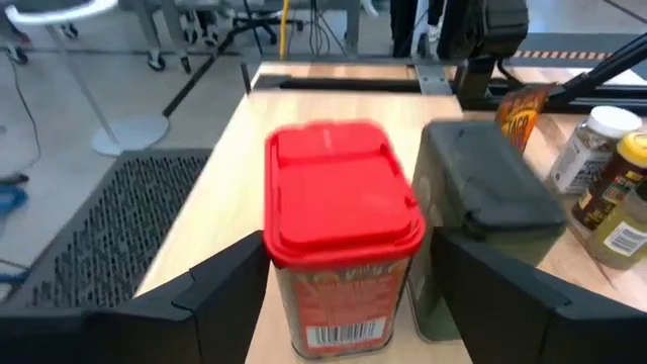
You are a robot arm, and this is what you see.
Which side of the black lid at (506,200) would you tap to send it away from the middle of the picture, right or left? -> Left.
To find the black lid in a copy of this photo flipped top-to-bottom, should you look on the left or right? -> Right.
